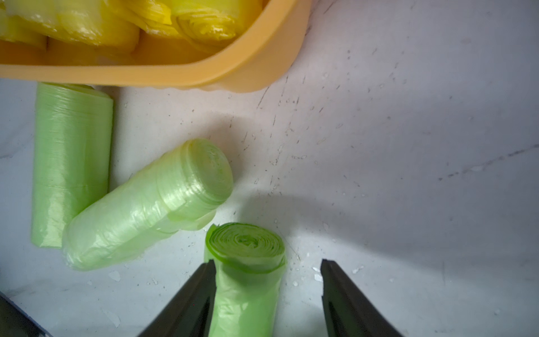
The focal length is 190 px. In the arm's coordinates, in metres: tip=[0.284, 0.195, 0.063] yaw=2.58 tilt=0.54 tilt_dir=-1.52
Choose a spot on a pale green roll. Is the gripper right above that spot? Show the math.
Pale green roll: at (169, 199)
Spot straight below the gripper: (288, 235)
Error right in the picture ~ -0.063 m
Error up in the picture ~ 0.029 m
Picture right, in the arm's axes = (cos(yaw), sin(yaw)) = (cos(2.58), sin(2.58)) = (-0.846, 0.533)
Picture up, in the arm's axes = (-sin(yaw), cos(yaw)) = (-0.533, -0.846)
Move = error right * picture right + error up * picture up = -0.063 * (-0.846, 0.533) + 0.029 * (-0.533, -0.846) = (0.038, -0.058) m
New position = tip + move = (0.284, 0.195) + (0.038, -0.058) = (0.322, 0.137) m
Distance to move = sqrt(0.038**2 + (-0.058)**2) = 0.069 m
Lined up (within 0.02 m)? 0.069 >= 0.02, so no
